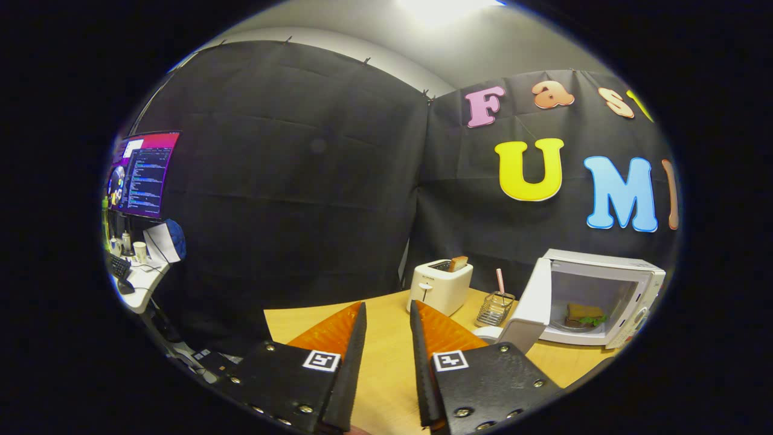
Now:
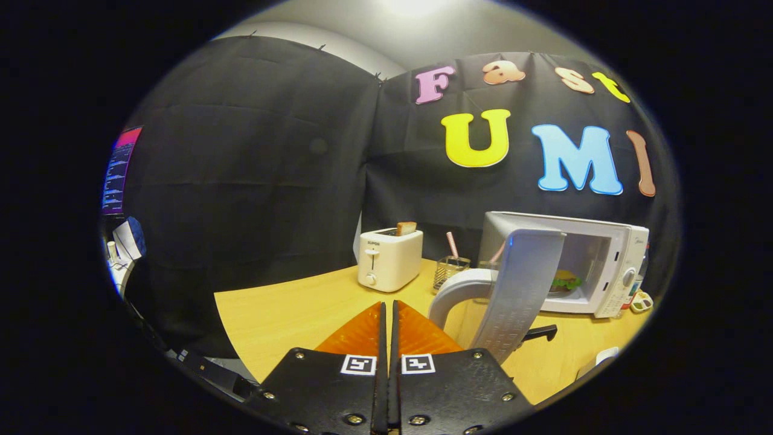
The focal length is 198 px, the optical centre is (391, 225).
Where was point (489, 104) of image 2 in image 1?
[542, 131]
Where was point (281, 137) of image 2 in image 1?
[334, 157]
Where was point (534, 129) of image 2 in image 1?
[586, 161]
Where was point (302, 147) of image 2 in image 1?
[355, 168]
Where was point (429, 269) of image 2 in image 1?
[474, 301]
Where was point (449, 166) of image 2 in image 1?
[501, 197]
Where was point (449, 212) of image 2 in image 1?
[498, 244]
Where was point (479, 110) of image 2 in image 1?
[533, 138]
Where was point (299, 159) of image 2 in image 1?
[352, 180]
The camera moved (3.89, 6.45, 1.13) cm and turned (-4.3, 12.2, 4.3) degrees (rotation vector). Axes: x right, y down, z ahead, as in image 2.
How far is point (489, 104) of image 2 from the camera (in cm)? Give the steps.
Same point in image 1: (542, 131)
Lens distortion: too large to triangulate
Depth by eye ≈ 62.3 cm
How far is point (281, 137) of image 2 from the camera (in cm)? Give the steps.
Same point in image 1: (334, 157)
Lens distortion: too large to triangulate
Depth by eye ≈ 68.4 cm
